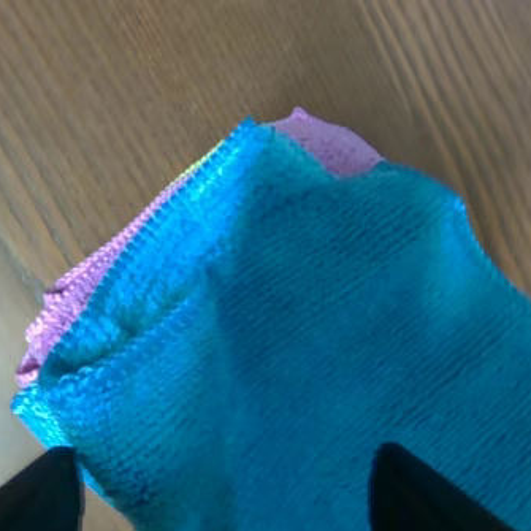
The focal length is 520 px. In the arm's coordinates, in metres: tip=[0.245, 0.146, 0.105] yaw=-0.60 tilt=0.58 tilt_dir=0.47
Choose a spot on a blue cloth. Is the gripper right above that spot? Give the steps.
Blue cloth: at (305, 330)
Where the gripper would land: (180, 438)
Error right in the picture ≈ 0.032 m
Error up in the picture ≈ 0.024 m
Picture right, in the arm's axes = (cos(yaw), sin(yaw)) = (cos(-0.60), sin(-0.60)) = (0.825, -0.565)
Picture up, in the arm's axes = (-sin(yaw), cos(yaw)) = (0.565, 0.825)
Move = error right × picture right + error up × picture up = 0.032 × (0.825, -0.565) + 0.024 × (0.565, 0.825) = (0.040, 0.002) m
Target = tip + move = (0.245, 0.146) + (0.040, 0.002) = (0.285, 0.148) m
Length of the move = √(0.040² + 0.002²) = 0.040 m
Lined up (within 0.02 m)? 0.040 ≥ 0.02, so no
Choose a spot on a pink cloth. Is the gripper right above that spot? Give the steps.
Pink cloth: at (347, 157)
Where the gripper would land: (180, 438)
Error right in the picture ≈ 0.091 m
Error up in the picture ≈ 0.097 m
Picture right, in the arm's axes = (cos(yaw), sin(yaw)) = (cos(-0.60), sin(-0.60)) = (0.825, -0.565)
Picture up, in the arm's axes = (-sin(yaw), cos(yaw)) = (0.565, 0.825)
Move = error right × picture right + error up × picture up = 0.091 × (0.825, -0.565) + 0.097 × (0.565, 0.825) = (0.130, 0.029) m
Target = tip + move = (0.245, 0.146) + (0.130, 0.029) = (0.375, 0.175) m
Length of the move = √(0.130² + 0.029²) = 0.133 m
Lined up (within 0.02 m)? 0.133 ≥ 0.02, so no
